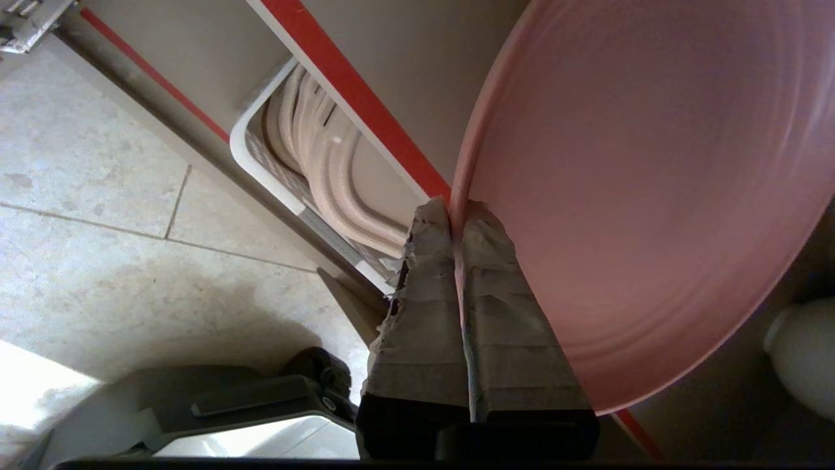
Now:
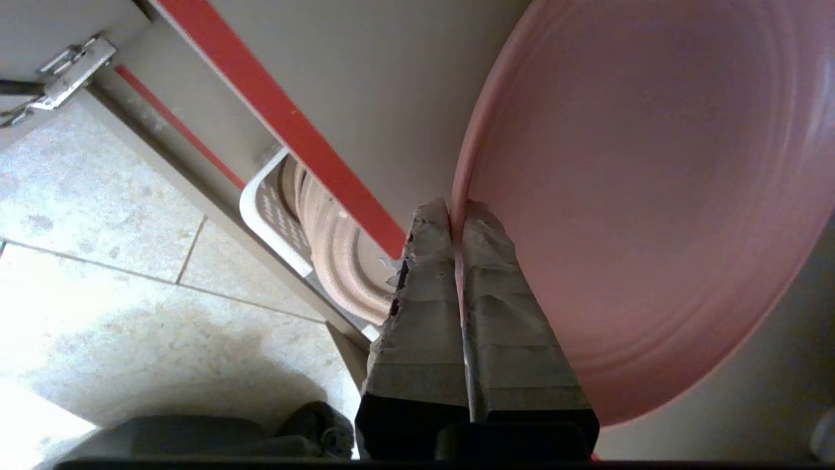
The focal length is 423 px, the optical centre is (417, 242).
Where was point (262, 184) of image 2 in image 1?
[248, 127]
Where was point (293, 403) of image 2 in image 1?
[290, 350]
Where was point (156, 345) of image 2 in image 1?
[151, 300]
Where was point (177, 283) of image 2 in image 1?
[166, 238]
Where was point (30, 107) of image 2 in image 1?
[1, 51]
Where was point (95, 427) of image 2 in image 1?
[98, 381]
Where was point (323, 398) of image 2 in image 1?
[319, 344]
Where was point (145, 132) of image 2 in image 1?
[120, 81]
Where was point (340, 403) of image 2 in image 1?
[335, 348]
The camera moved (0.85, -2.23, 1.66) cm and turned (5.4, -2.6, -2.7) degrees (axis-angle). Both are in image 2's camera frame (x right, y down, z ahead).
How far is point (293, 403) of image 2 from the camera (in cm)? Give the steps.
Match in image 1: (290, 350)
Lens distortion: small
Corrected for the turn = (290, 350) rotated by (-5.4, 2.6, 2.7) degrees = (301, 386)
Shift in y = 386 − 403 = -17 px
Pixels from centre = 386 − 242 = 144 px
Depth = (focal length × move down − pixels from centre × move ahead) ÷ shift = (423 × (-2.23) − 144 × 1.66) ÷ (-17) = (-943.29 − 239.04) ÷ (-17) = -1182.33 ÷ (-17) = 69.5 cm
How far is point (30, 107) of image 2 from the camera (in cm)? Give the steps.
Match in image 1: (1, 51)
Lens distortion: small
Corrected for the turn = (1, 51) rotated by (-5.4, 2.6, 2.7) degrees = (59, 87)
Shift in x = 59 − 30 = 29 px
Pixels from centre = 59 − 417 = -358 px
Depth = (focal length × move right − pixels from centre × move ahead) ÷ shift = (423 × 0.85 − (-358) × 1.66) ÷ 29 = (359.55 − (-594.28)) ÷ 29 = 953.83 ÷ 29 = 32.9 cm
